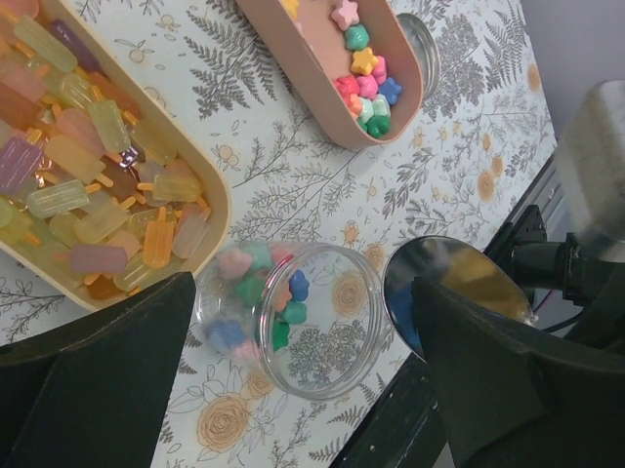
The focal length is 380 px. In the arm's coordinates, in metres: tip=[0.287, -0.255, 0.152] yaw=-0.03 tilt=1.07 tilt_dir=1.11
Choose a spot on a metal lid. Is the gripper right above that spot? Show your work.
Metal lid: pixel (420, 38)
Where the gripper would land: (181, 271)
Error right in the image ≈ 0.239 m
Error up in the image ≈ 0.238 m
Image right, in the arm's axes = (cos(yaw), sin(yaw)) = (cos(-0.03), sin(-0.03)) = (1.000, -0.030)
Image up, in the arm's axes = (-sin(yaw), cos(yaw)) = (0.030, 1.000)
Move = error right × image right + error up × image up = 0.239 × (1.000, -0.030) + 0.238 × (0.030, 1.000) = (0.246, 0.231) m
Target = tip + move = (0.287, -0.255) + (0.246, 0.231) = (0.533, -0.024) m
Distance to move = √(0.246² + 0.231²) = 0.337 m
Lined up (within 0.02 m)? 0.337 ≥ 0.02, so no
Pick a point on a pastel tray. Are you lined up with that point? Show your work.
Pastel tray: pixel (313, 58)
Where the gripper would land: (181, 271)
Error right in the image ≈ 0.071 m
Error up in the image ≈ 0.147 m
Image right, in the arm's axes = (cos(yaw), sin(yaw)) = (cos(-0.03), sin(-0.03)) = (1.000, -0.030)
Image up, in the arm's axes = (-sin(yaw), cos(yaw)) = (0.030, 1.000)
Move = error right × image right + error up × image up = 0.071 × (1.000, -0.030) + 0.147 × (0.030, 1.000) = (0.075, 0.145) m
Target = tip + move = (0.287, -0.255) + (0.075, 0.145) = (0.362, -0.110) m
Distance to move = √(0.075² + 0.145²) = 0.163 m
Lined up (within 0.02 m)? 0.163 ≥ 0.02, so no
